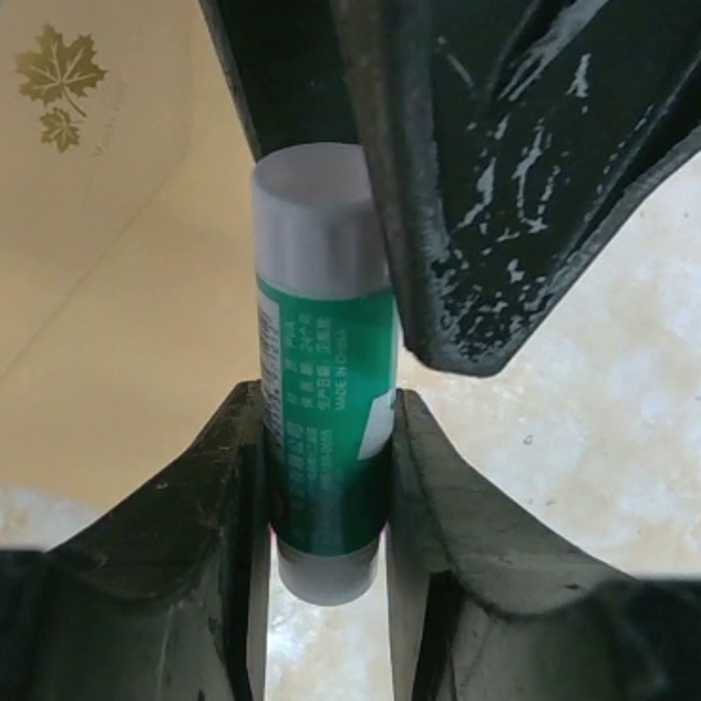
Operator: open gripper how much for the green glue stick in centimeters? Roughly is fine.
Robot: 2
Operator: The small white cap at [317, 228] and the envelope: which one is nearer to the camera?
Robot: small white cap
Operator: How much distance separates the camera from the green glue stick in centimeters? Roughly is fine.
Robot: 10
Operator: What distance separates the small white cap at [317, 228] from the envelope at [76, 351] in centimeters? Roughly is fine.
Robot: 16
